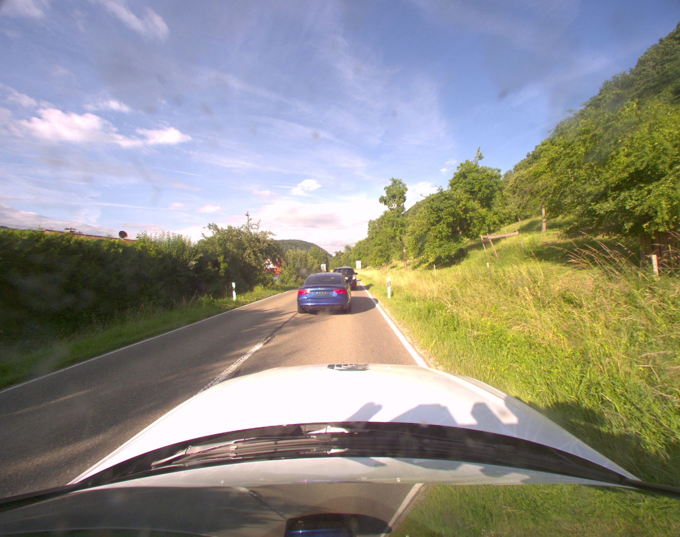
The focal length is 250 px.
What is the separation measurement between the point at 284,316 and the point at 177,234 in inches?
425

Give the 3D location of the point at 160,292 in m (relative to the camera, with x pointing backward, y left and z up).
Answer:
(-12.78, 9.27, -1.27)

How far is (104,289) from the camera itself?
10.1 metres

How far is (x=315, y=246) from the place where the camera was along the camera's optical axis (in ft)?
251

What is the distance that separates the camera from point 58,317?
8.65 m

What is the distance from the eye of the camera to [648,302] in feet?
12.6

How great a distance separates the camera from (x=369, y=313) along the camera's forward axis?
27.6 ft

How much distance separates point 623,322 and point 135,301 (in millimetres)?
15733

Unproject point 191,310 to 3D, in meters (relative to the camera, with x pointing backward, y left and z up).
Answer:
(-9.85, 5.95, -1.67)

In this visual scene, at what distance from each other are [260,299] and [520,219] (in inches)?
2196

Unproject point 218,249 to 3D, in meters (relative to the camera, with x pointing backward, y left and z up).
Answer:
(-15.50, 7.71, 1.05)

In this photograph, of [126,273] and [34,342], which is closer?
[34,342]

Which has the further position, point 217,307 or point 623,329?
point 217,307

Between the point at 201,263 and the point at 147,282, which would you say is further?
the point at 201,263

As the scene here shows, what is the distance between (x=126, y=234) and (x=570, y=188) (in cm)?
4191

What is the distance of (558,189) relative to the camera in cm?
817

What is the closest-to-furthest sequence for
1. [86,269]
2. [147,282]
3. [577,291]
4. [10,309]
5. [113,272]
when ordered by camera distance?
[577,291] < [10,309] < [86,269] < [113,272] < [147,282]

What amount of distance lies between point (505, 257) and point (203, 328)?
1534 cm

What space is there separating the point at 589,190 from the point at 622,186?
1.73 metres

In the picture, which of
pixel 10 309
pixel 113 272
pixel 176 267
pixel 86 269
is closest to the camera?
pixel 10 309

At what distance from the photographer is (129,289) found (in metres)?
11.2

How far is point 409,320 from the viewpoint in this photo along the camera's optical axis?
6920 millimetres

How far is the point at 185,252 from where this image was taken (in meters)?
14.2
